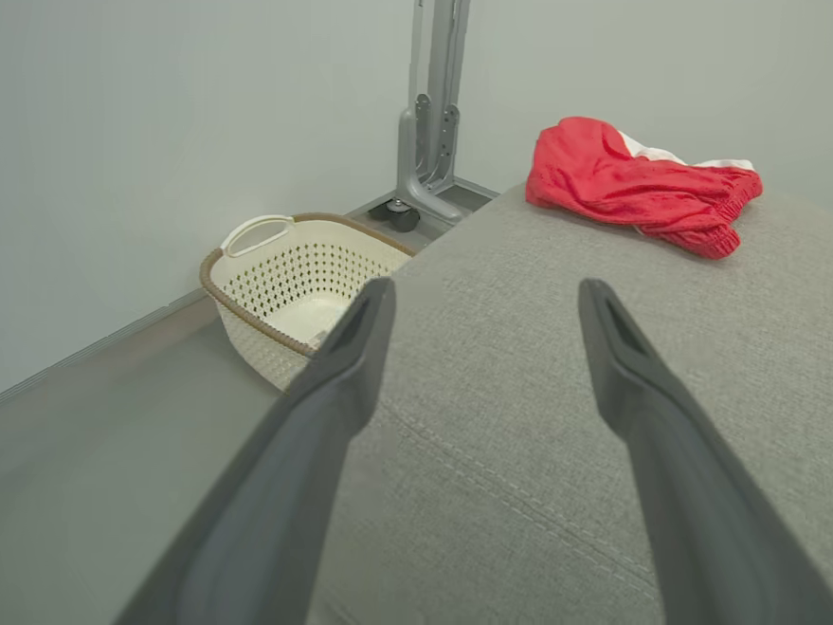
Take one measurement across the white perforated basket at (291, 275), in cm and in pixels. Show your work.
Real size ≈ 24.9 cm
Edges: (230, 340), (345, 218)
Size in the image = √((345 - 230)² + (340 - 218)²) = 168 px
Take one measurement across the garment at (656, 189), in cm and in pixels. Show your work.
Real size ≈ 17.6 cm
Edges: (534, 156), (739, 212)
Size in the image = √((739 - 534)² + (212 - 156)²) = 213 px
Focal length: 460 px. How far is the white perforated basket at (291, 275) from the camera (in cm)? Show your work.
Depth = focal length × real size / size in the image = 460 × 24.9 / 168 = 68.2 cm
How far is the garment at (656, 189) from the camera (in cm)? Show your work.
Depth = focal length × real size / size in the image = 460 × 17.6 / 213 = 38.0 cm
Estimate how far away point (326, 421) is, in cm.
7.1
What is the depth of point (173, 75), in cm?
52.0
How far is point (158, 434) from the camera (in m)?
0.544
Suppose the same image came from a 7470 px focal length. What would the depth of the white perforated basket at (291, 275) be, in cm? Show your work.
Depth = focal length × real size / size in the image = 7470 × 24.9 / 168 = 1107.2 cm
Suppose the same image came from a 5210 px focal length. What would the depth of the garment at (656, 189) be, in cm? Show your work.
Depth = focal length × real size / size in the image = 5210 × 17.6 / 213 = 430.5 cm
